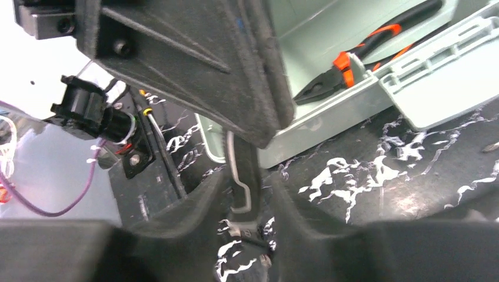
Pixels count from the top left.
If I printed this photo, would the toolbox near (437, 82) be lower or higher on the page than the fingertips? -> higher
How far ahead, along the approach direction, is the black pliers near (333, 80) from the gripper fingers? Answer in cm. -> 18.1
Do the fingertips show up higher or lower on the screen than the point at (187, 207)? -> higher
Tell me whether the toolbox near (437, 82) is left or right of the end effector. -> right
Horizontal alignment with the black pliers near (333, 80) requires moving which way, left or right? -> right
